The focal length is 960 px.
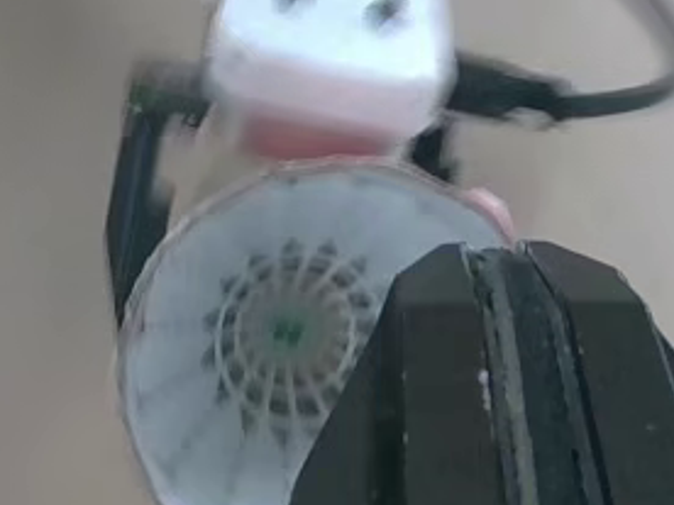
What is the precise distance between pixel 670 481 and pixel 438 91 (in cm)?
14.7

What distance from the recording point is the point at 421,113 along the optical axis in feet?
0.668

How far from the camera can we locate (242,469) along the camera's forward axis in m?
0.157

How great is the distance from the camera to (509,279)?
0.080 metres

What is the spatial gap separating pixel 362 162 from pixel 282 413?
0.043 meters

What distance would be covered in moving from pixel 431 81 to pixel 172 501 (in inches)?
3.85

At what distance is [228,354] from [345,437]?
91 millimetres

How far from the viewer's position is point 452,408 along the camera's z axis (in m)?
0.067

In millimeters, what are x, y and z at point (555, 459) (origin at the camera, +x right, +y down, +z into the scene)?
(15, 14, 64)

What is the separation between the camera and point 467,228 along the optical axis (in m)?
0.151

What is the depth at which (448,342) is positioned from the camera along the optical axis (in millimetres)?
72

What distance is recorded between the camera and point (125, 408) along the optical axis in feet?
0.509

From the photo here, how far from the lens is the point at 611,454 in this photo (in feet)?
0.209

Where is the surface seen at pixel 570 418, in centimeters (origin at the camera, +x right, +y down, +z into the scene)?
(1.6, 1.1, 6.6)

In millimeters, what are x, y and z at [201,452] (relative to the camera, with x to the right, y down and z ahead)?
(-21, 31, 157)

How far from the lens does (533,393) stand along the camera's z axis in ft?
0.224
